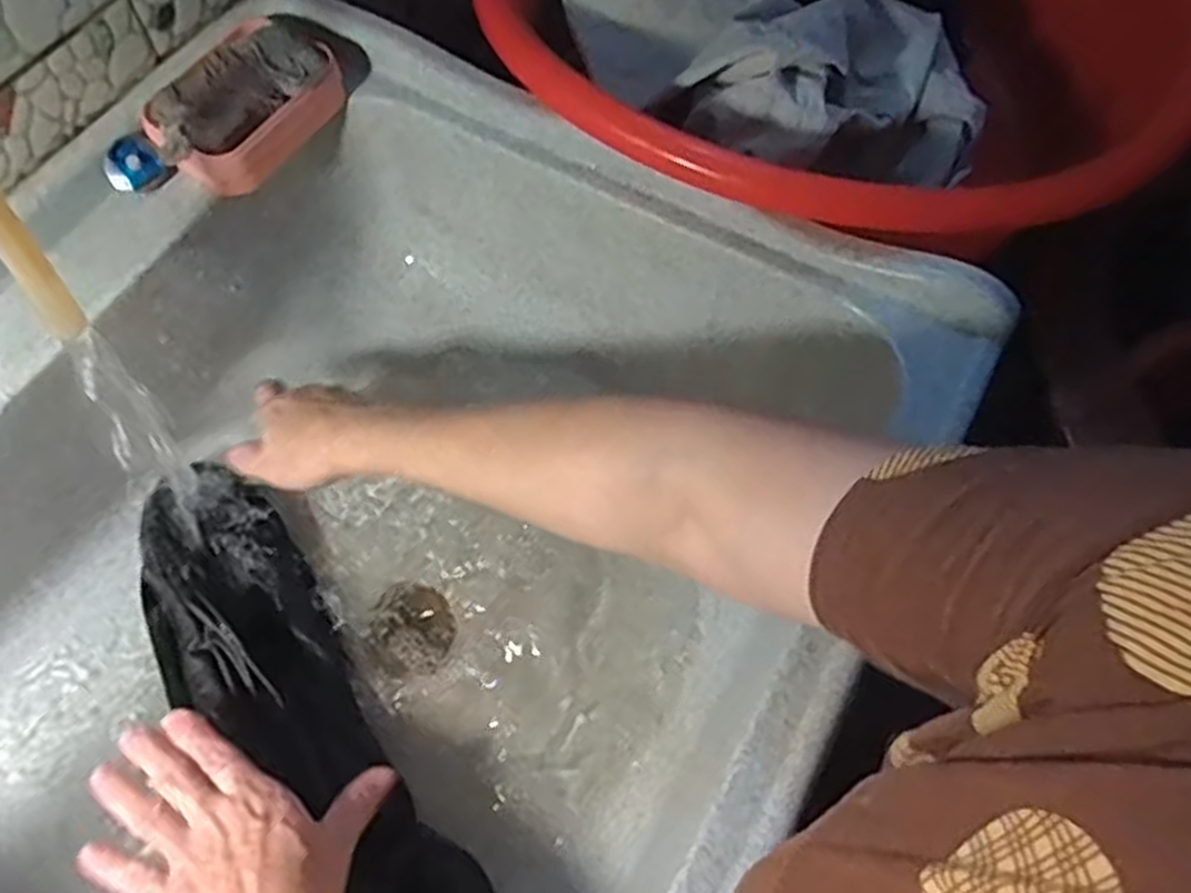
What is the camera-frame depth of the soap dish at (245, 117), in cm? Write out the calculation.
Opposite edges: (173, 168), (328, 43)
Real size across the line of sight ≈ 13.3 cm
Size in pixels = √((328 - 173)² + (168 - 43)²) = 199 px
Focal length ≈ 850 px
Distance from the camera = focal length × real size / size in pixels = 850 × 13.3 / 199 = 56.8 cm
